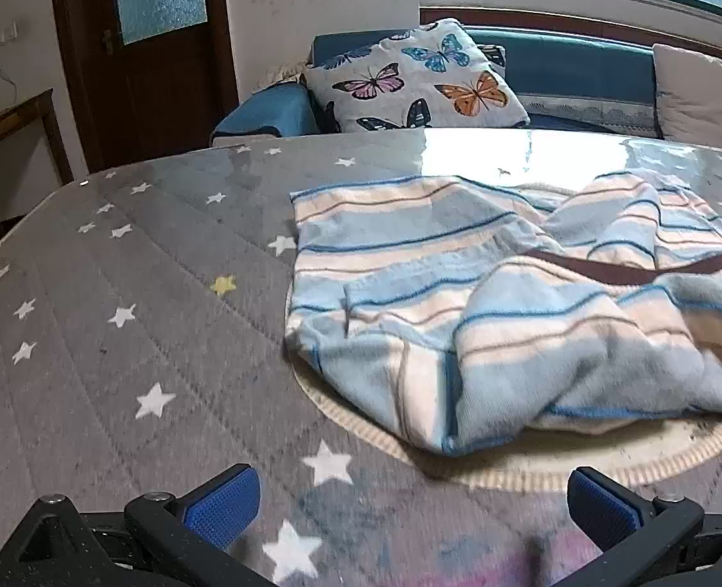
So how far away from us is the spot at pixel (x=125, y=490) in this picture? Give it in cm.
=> 21.9 cm
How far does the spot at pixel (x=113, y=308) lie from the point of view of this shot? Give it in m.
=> 0.362 m
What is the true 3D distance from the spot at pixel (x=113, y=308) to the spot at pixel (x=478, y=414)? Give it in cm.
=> 30.6 cm
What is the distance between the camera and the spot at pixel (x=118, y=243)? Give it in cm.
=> 46.3 cm
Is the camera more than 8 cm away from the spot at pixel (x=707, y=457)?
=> Yes
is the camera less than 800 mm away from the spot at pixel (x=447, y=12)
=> No
